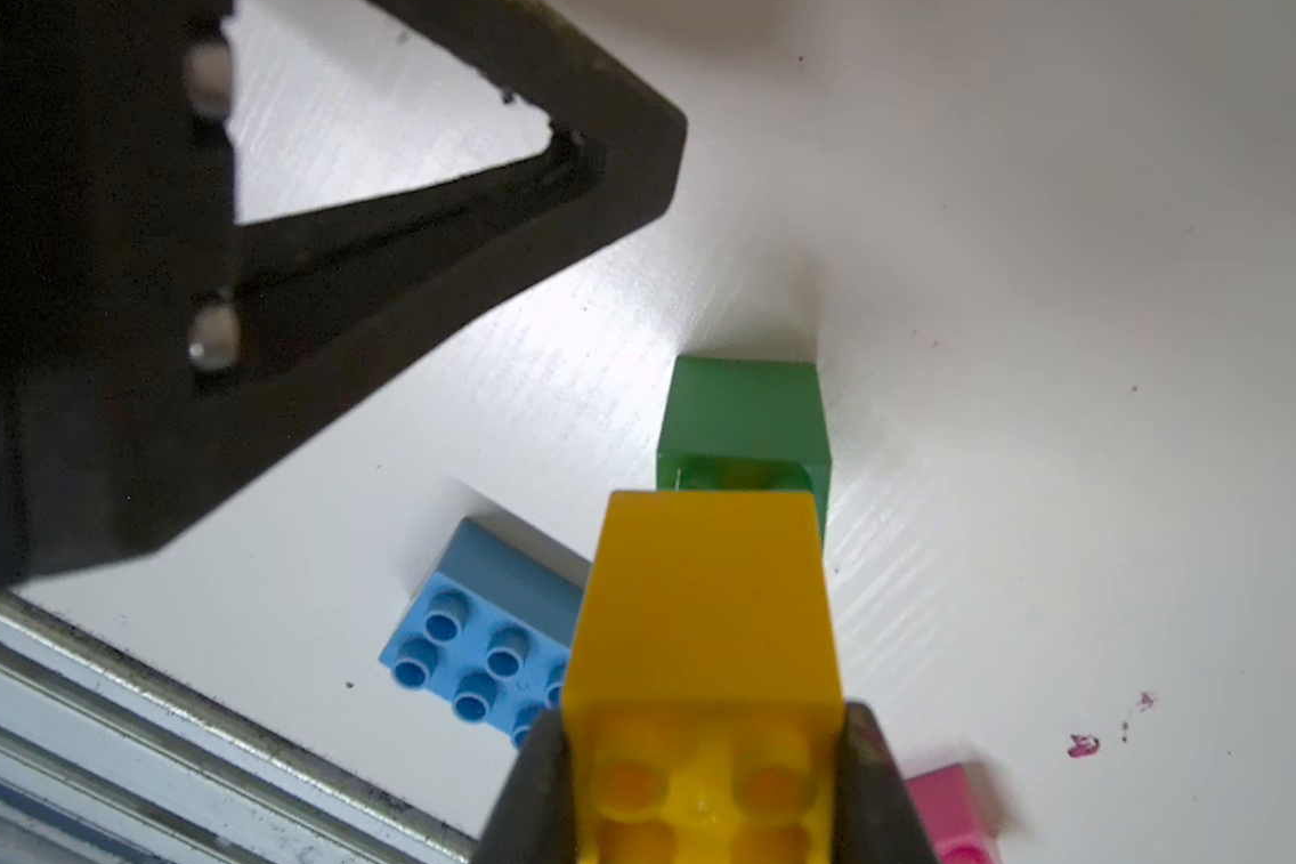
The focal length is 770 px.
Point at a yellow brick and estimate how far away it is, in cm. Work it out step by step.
Location: (705, 702)
Edge pixels: (562, 705), (842, 708)
Apparent size = √((842 − 562)² + (708 − 705)²) = 280 px
Physical size ≈ 3.1 cm
Depth = focal length × physical size ÷ apparent size = 770 × 3.1 ÷ 280 = 8.5 cm
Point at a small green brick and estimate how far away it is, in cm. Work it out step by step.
Location: (743, 412)
Edge pixels: (662, 429), (830, 450)
Apparent size = √((830 − 662)² + (450 − 429)²) = 169 px
Physical size ≈ 3.1 cm
Depth = focal length × physical size ÷ apparent size = 770 × 3.1 ÷ 169 = 14.1 cm
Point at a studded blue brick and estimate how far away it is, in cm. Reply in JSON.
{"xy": [477, 649], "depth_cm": 18.1}
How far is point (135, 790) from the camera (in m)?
0.220
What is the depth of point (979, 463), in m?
0.179
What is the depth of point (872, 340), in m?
0.169
